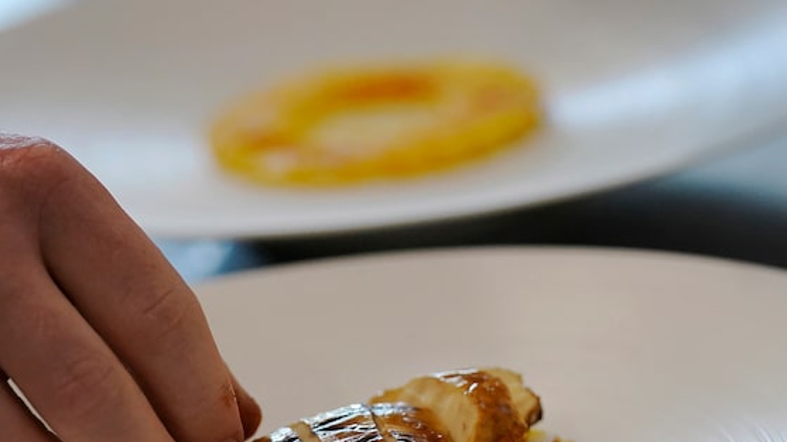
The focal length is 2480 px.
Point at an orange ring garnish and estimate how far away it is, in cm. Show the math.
Pixel: (376, 123)
Edges: (212, 143), (537, 100)
Apparent size = √((537 − 212)² + (143 − 100)²) = 328 px
Real size ≈ 11.0 cm
Distance = focal length × real size / apparent size = 2480 × 11.0 / 328 = 83.2 cm
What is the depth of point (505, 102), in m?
0.817
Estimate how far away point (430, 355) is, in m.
0.586
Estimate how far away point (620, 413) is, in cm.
54.3
